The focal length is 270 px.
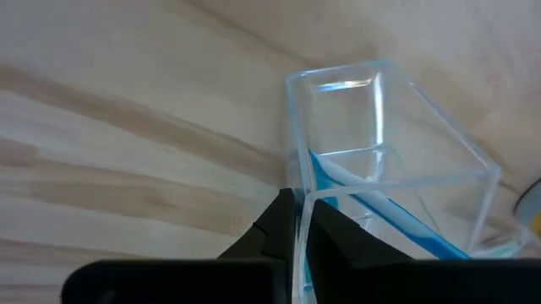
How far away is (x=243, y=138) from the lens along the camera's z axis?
0.16 meters

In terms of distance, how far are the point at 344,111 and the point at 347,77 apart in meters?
0.02

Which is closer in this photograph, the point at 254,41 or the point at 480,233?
the point at 254,41

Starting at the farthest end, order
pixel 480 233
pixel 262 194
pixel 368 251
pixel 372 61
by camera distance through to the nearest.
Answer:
pixel 480 233 → pixel 262 194 → pixel 372 61 → pixel 368 251

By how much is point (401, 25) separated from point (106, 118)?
5.97 inches

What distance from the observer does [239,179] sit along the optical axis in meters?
0.18

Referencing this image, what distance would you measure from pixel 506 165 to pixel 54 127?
12.09 inches

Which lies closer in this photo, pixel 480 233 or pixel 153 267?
pixel 153 267

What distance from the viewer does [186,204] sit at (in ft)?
0.61

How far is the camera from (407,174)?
20.5 centimetres

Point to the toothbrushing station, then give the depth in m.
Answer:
[385,169], 0.196 m

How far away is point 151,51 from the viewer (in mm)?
119

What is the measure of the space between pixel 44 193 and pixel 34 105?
0.204 feet

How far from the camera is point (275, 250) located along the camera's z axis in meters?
0.06

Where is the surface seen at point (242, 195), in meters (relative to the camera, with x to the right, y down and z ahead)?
(-0.021, 0.028, 0.189)

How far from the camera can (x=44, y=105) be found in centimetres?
12.7

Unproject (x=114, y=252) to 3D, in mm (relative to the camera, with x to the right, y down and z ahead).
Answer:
(-121, 74, 207)

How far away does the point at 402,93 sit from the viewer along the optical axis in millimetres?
156
